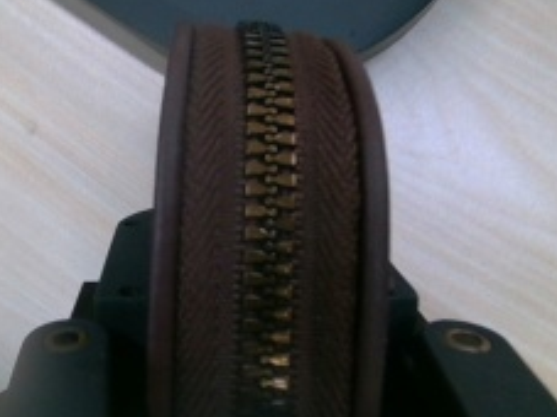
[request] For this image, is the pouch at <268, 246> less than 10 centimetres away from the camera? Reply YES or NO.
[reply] YES.
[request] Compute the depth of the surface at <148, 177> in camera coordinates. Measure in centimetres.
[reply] 21.3 centimetres.
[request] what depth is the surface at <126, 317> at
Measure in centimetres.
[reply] 7.7 centimetres.
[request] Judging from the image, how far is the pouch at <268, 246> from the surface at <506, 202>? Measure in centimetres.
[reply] 16.6 centimetres.
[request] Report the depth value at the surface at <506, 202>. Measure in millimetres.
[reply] 211 millimetres.
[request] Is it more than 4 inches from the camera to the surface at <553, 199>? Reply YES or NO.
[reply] YES.
